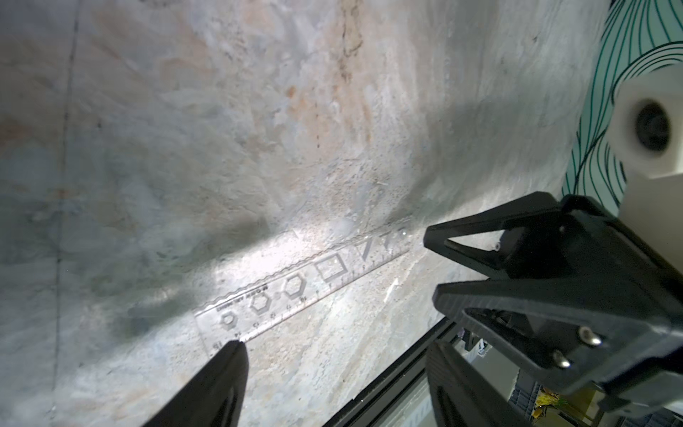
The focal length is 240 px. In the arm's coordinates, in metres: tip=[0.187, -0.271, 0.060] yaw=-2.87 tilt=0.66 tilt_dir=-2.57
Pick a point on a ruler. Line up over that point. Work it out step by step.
Ruler: pixel (247, 312)
Spot straight below the gripper: (279, 288)
Error right in the image ≈ -0.019 m
Error up in the image ≈ -0.007 m
Image right, in the arm's axes = (cos(yaw), sin(yaw)) = (cos(-2.87), sin(-2.87)) = (-0.963, -0.268)
Image up, in the arm's axes = (-sin(yaw), cos(yaw)) = (0.268, -0.963)
Move = error right * image right + error up * image up = -0.019 * (-0.963, -0.268) + (-0.007) * (0.268, -0.963) = (0.016, 0.012) m
Goal = tip + move = (0.187, -0.271) + (0.016, 0.012) = (0.203, -0.259) m
Length of the move = sqrt(0.016^2 + 0.012^2) = 0.02000 m
Lined up before the move (within 0.02 m)? 0.02000 >= 0.02, so no
